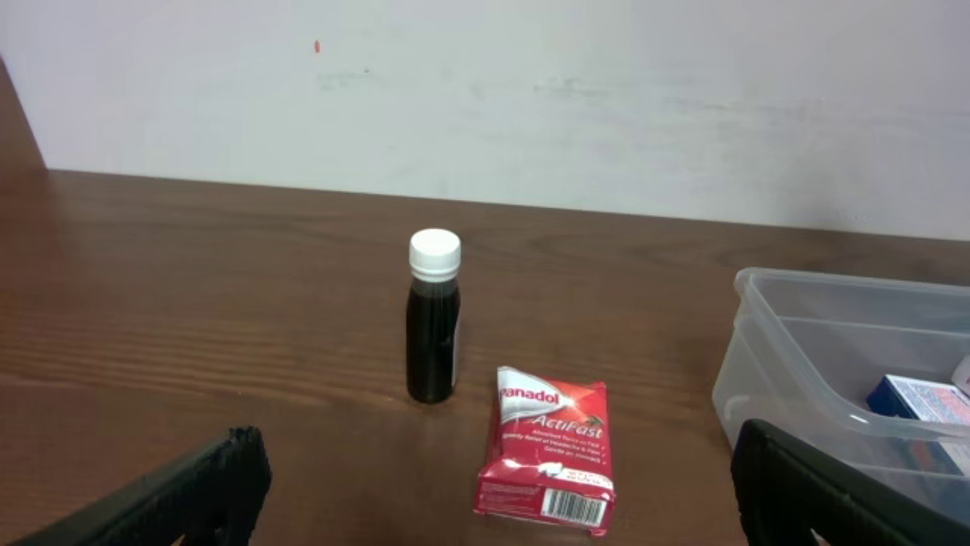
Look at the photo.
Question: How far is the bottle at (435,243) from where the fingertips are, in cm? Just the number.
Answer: 19.5

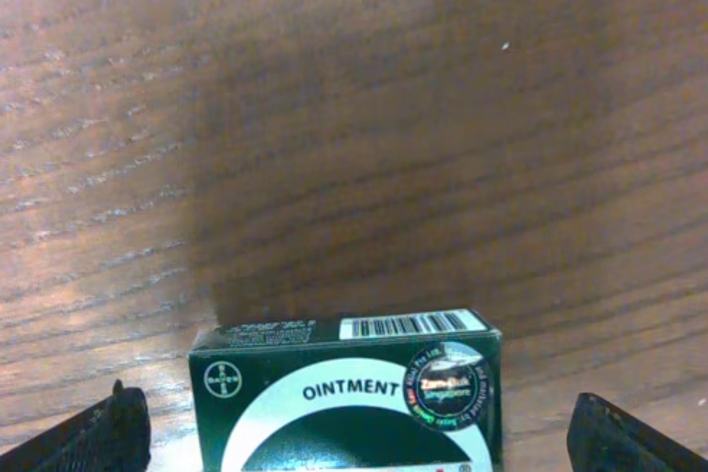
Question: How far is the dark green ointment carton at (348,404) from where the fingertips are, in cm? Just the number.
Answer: 0.7

